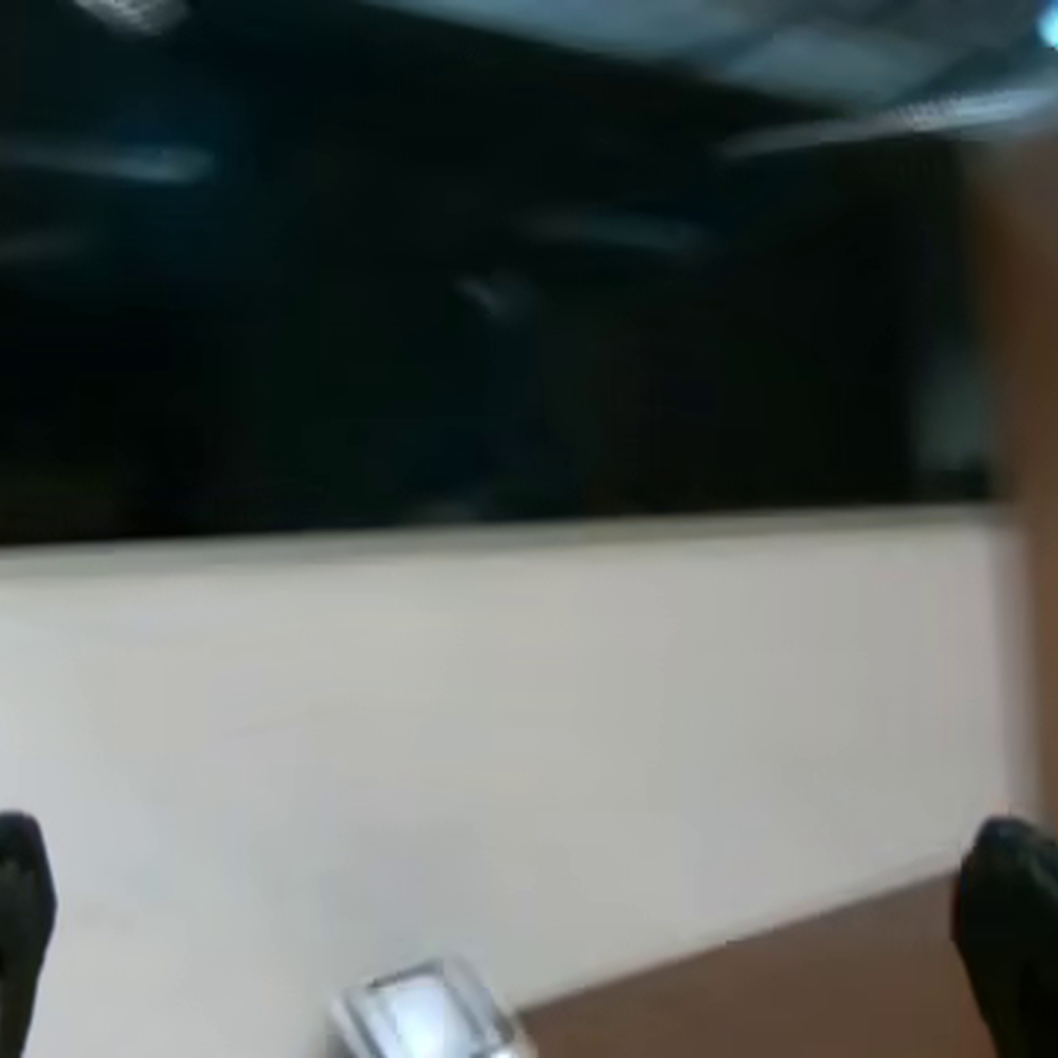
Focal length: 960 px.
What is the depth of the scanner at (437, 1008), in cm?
61.2
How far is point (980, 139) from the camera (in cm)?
98.9
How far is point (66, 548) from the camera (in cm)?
58.7
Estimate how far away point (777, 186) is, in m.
0.863
